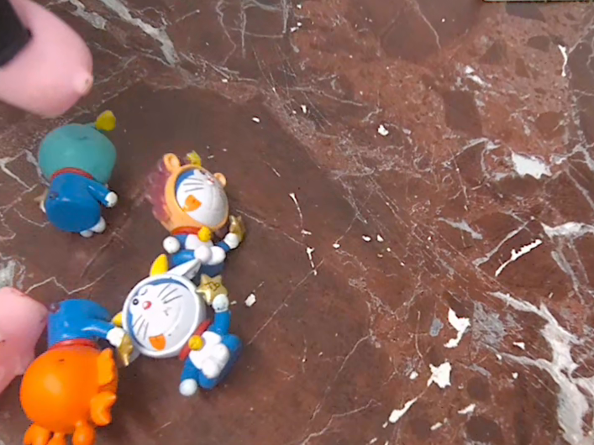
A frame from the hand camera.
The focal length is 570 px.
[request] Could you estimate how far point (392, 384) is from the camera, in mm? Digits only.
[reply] 219
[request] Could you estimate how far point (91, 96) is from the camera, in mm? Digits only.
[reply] 303
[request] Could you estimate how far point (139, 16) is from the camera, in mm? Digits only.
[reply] 339
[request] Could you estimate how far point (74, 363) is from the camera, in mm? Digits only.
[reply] 194
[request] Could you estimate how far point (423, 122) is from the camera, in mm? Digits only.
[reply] 302
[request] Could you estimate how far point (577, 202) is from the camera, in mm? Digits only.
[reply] 275
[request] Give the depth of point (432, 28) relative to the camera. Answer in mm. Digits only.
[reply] 347
